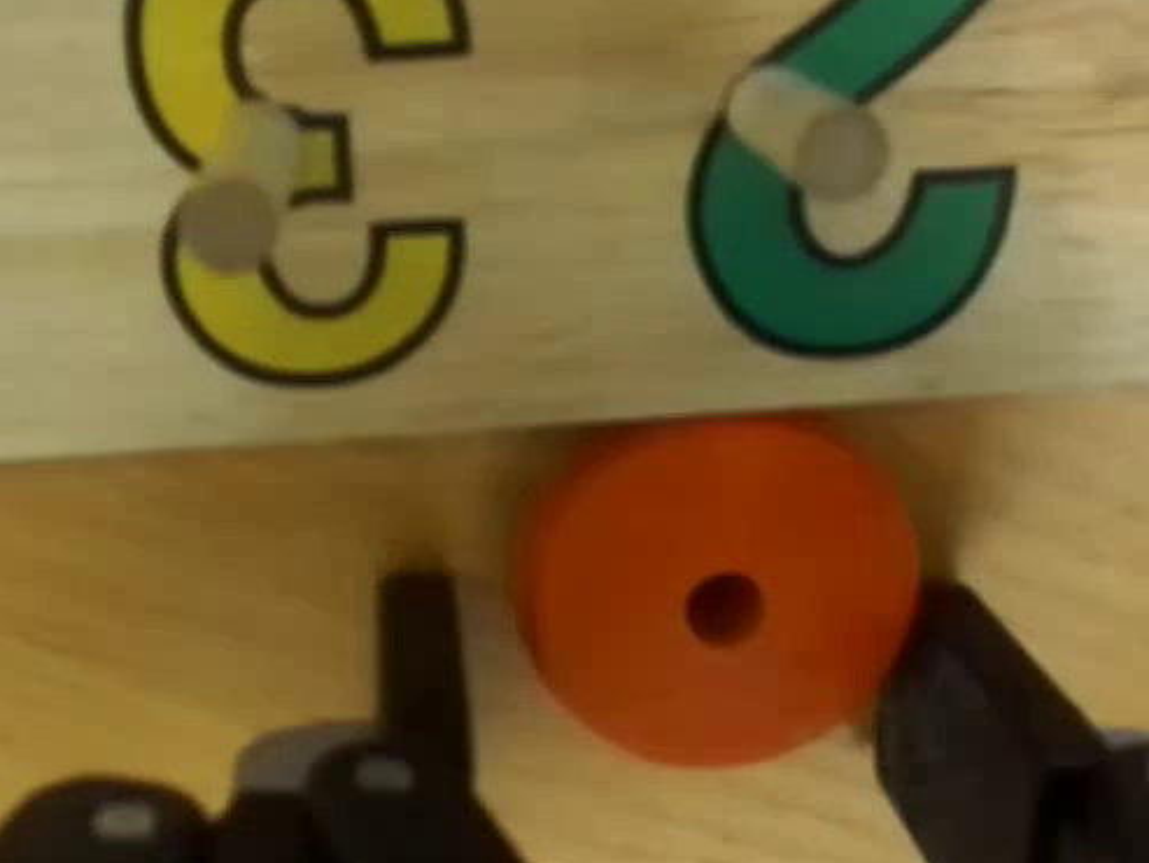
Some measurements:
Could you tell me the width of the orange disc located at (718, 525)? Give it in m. Close to 0.037 m.
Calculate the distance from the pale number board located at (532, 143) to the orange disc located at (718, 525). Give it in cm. I get 3.9 cm.
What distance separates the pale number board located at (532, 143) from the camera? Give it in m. Looks like 0.138 m.
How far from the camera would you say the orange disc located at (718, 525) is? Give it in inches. About 6.0 in from the camera.
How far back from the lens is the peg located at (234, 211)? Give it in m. 0.109 m from the camera.
